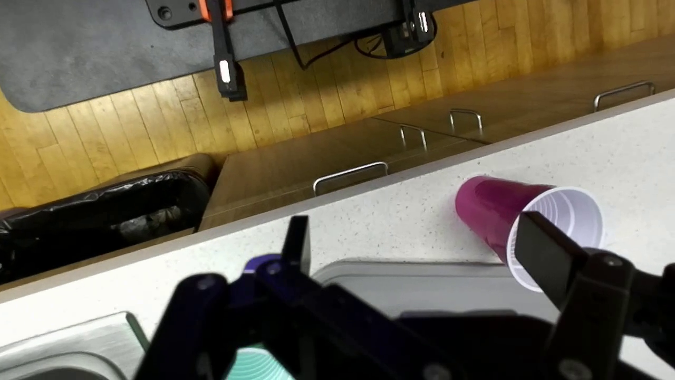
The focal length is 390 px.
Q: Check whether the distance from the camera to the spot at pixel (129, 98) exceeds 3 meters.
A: no
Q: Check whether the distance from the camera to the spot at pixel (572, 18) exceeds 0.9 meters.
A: yes
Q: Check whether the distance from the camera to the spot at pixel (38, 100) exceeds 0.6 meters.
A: no
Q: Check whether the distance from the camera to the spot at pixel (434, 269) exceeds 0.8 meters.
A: no
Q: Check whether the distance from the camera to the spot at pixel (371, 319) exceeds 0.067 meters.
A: yes
